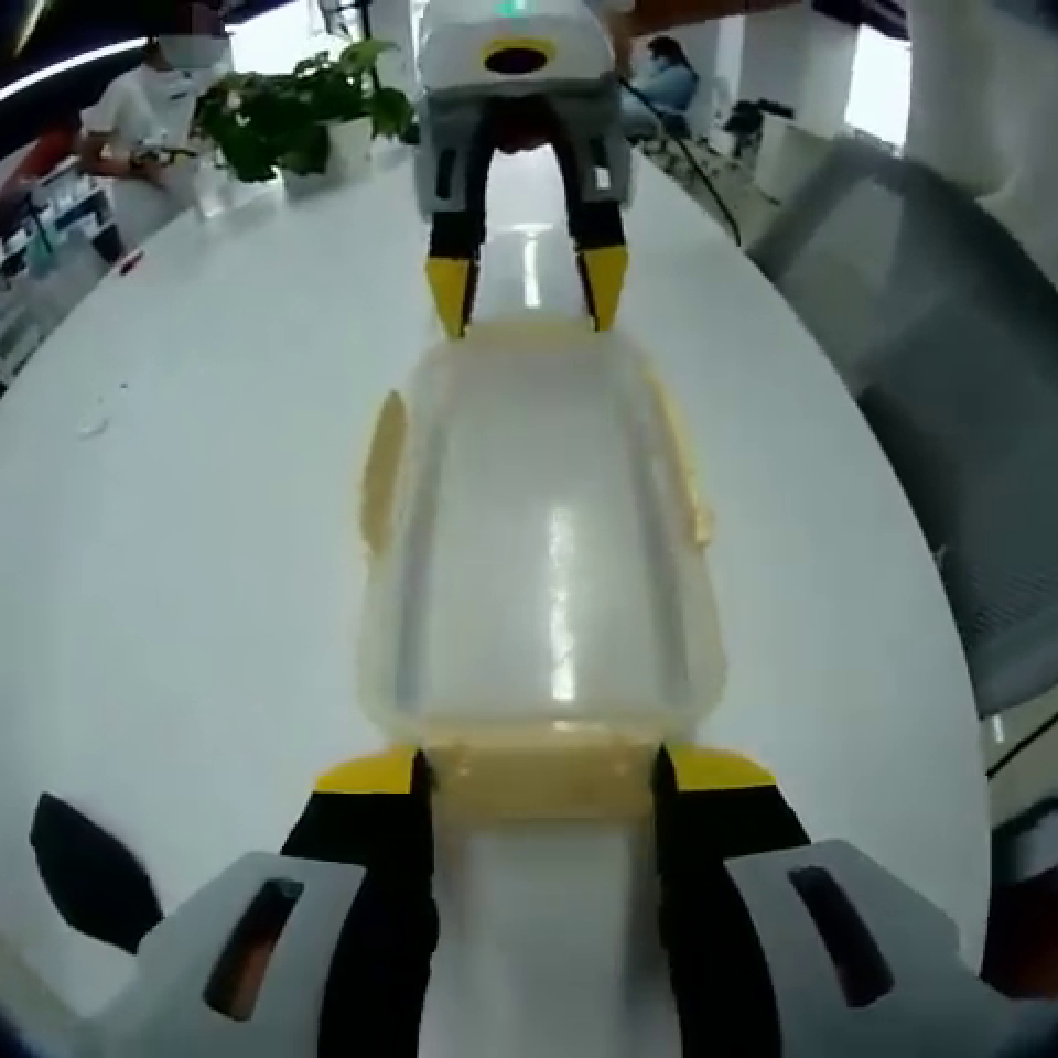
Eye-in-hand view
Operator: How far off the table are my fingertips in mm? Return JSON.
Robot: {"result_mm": 37}
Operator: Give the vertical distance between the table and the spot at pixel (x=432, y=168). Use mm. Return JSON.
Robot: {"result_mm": 121}
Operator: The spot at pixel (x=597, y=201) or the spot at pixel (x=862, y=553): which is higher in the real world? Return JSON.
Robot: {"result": "spot at pixel (x=597, y=201)"}
